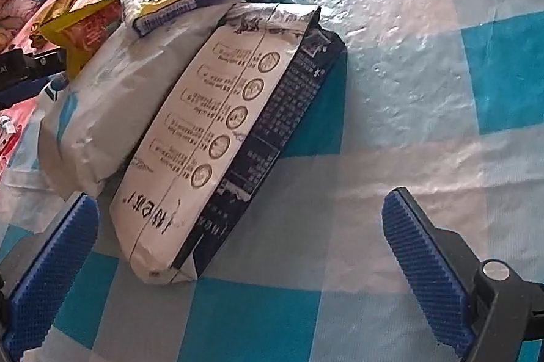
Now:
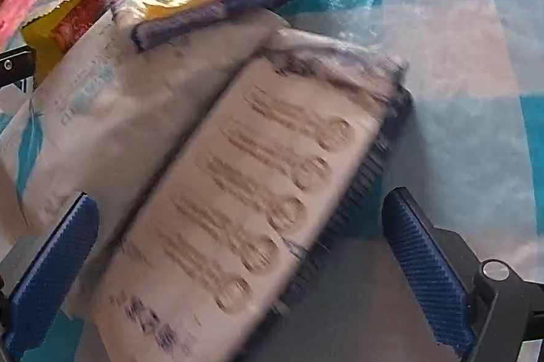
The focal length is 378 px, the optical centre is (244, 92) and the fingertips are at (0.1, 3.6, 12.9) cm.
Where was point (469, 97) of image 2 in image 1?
[416, 38]
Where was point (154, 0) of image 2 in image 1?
[148, 2]
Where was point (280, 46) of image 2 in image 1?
[236, 15]
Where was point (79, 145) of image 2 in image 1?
[102, 94]
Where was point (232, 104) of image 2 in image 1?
[204, 56]
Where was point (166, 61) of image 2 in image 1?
[160, 37]
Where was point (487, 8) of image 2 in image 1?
out of view
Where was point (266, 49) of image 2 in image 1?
[227, 18]
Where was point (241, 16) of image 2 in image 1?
[212, 3]
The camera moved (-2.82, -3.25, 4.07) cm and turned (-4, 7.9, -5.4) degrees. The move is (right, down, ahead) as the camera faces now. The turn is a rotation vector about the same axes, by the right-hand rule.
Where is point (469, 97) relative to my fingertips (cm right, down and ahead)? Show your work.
Match in image 1: (416, 38)
Lens distortion: too large to triangulate
Depth by eye ≈ 12.9 cm
Right of the camera ≈ 8.8 cm
Down from the camera ≈ 0.2 cm
Offset = (right, down, depth) - fingertips = (8.8, 0.2, 12.9) - (0.1, 3.6, 12.9) = (8.7, -3.4, 0.0) cm
If I closed now, would that point be between the fingertips? no
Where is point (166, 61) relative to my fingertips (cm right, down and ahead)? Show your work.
Match in image 1: (160, 37)
Lens distortion: small
Corrected for the turn = (160, 37) rotated by (4, -7.9, 5.4) degrees = (109, -4)
Parallax in y = -4 - 61 = -65 px
Pixels from centre = -4 - 92 = -96 px
Depth = (focal length × move down - pixels from centre × move ahead) / parallax = (378 × (-3.25) - (-96) × 4.07) / (-65) = (-1228.5 - (-390.72)) / (-65) = -837.78 / (-65) = 12.9 cm
Right of the camera = (x - centre x) × depth / focal length = (166 - 244) × 12.9 / 378 = -2.7 cm
Down from the camera = (y - centre y) × depth / focal length = (61 - 92) × 12.9 / 378 = -1.1 cm
Offset = (right, down, depth) - fingertips = (-2.7, -1.1, 12.9) - (0.1, 3.6, 12.9) = (-2.8, -4.7, 0.0) cm
If I closed now, would that point be between the fingertips? no
